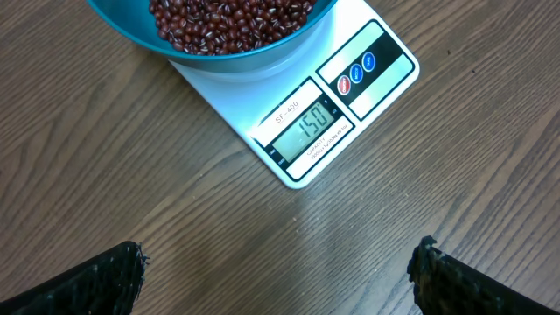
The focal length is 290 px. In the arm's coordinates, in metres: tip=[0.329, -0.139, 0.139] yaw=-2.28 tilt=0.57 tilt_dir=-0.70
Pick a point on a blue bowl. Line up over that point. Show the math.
Blue bowl: at (125, 13)
Spot straight below the gripper: (281, 217)
Gap right in the image ≈ -0.101 m
Gap up in the image ≈ 0.135 m
Image right, in the arm's axes = (cos(yaw), sin(yaw)) = (cos(-2.28), sin(-2.28)) = (-0.651, -0.759)
Image up, in the arm's axes = (-sin(yaw), cos(yaw)) = (0.759, -0.651)
Move = gap right × image right + gap up × image up = -0.101 × (-0.651, -0.759) + 0.135 × (0.759, -0.651) = (0.168, -0.011) m
Goal = tip + move = (0.329, -0.139) + (0.168, -0.011) = (0.497, -0.150) m
Length of the move = √(0.168² + (-0.011)²) = 0.168 m
Lined up before the move (within 0.02 m)? 0.168 ≥ 0.02, so no
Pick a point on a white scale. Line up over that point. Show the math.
White scale: at (298, 106)
Spot straight below the gripper: (281, 217)
Gap right in the image ≈ 0.013 m
Gap up in the image ≈ 0.090 m
Image right, in the arm's axes = (cos(yaw), sin(yaw)) = (cos(-2.28), sin(-2.28)) = (-0.651, -0.759)
Image up, in the arm's axes = (-sin(yaw), cos(yaw)) = (0.759, -0.651)
Move = gap right × image right + gap up × image up = 0.013 × (-0.651, -0.759) + 0.090 × (0.759, -0.651) = (0.060, -0.068) m
Goal = tip + move = (0.329, -0.139) + (0.060, -0.068) = (0.389, -0.207) m
Length of the move = √(0.060² + (-0.068)²) = 0.091 m
Lined up before the move (within 0.02 m)? 0.091 ≥ 0.02, so no
